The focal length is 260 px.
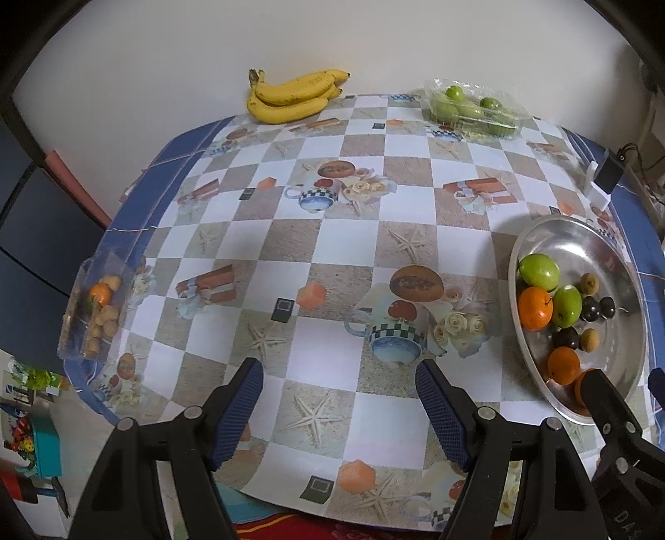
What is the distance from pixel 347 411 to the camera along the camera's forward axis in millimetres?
204

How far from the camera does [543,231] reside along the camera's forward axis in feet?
0.71

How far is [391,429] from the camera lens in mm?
190

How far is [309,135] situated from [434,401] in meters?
0.44

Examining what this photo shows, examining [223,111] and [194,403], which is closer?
[194,403]

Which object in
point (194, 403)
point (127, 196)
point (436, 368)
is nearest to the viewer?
point (436, 368)

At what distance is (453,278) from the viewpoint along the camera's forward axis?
0.781ft

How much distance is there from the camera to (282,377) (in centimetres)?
22.6

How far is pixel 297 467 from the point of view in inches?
7.22

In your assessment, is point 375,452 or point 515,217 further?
point 515,217

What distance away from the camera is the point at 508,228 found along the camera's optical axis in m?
0.25

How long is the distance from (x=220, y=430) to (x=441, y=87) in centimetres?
57.7

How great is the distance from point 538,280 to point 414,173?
0.21 metres

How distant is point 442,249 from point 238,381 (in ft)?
0.78

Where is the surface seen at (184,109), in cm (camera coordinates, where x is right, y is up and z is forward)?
(-43.2, 52.0, 48.6)

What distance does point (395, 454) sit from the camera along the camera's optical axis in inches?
7.03

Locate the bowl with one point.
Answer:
(570, 233)

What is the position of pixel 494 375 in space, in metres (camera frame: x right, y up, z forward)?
(0.143, -0.076, 0.192)
